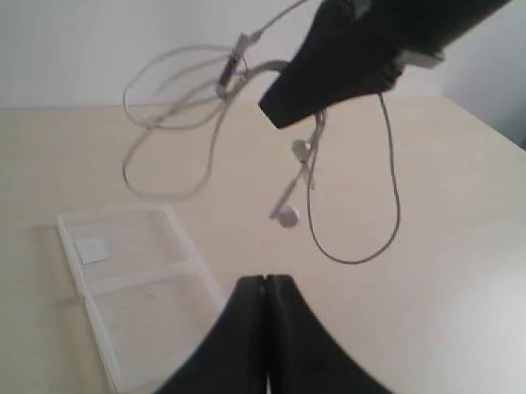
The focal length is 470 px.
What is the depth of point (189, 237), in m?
0.49
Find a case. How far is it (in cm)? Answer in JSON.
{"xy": [136, 296], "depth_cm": 42.0}
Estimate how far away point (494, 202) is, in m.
0.73
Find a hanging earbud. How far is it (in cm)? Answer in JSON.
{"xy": [287, 216], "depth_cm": 56.4}
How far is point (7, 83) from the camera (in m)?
0.56
